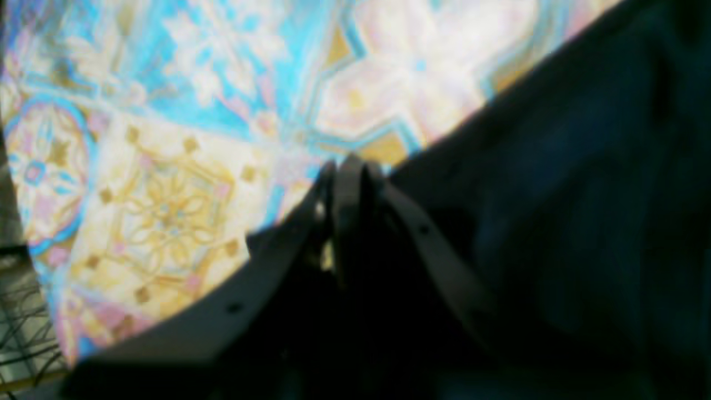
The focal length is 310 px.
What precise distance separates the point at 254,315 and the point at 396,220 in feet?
0.149

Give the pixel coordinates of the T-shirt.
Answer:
(584, 195)

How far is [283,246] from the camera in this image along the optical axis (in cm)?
7.6

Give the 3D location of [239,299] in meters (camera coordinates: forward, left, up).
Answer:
(0.059, 0.022, -0.019)

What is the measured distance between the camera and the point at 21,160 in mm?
170

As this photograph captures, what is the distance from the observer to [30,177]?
0.169 meters

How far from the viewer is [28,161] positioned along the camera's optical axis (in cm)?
17.0

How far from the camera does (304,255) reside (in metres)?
0.076

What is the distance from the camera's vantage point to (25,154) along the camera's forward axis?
17.0 centimetres

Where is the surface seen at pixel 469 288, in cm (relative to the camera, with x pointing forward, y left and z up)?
(6.4, -2.4, -1.8)

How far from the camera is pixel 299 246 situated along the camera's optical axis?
0.076 metres

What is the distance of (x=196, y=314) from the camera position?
55 millimetres
